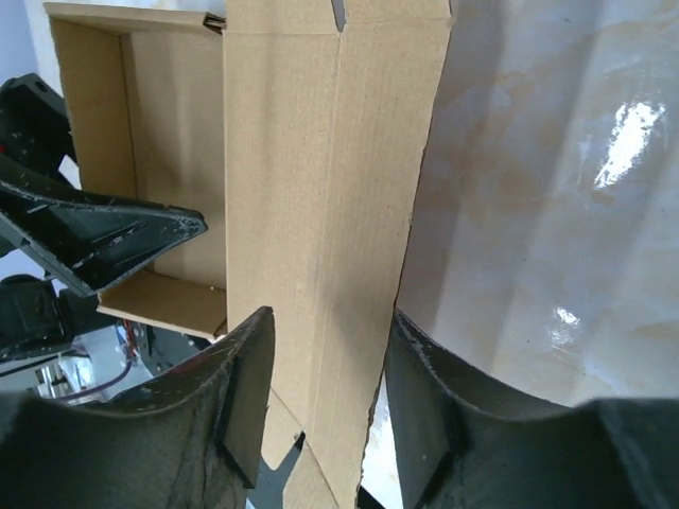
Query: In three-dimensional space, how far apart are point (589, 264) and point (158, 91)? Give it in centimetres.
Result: 24.5 cm
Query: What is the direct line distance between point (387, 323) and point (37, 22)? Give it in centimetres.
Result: 69.1 cm
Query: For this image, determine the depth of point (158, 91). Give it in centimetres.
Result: 24.9 cm
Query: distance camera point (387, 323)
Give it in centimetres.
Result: 12.3 cm
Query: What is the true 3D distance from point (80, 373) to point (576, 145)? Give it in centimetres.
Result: 103.8 cm
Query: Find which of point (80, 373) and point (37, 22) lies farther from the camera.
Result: Point (80, 373)
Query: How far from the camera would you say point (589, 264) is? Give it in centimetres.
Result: 13.9 cm
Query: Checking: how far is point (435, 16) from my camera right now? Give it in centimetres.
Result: 11.6 cm
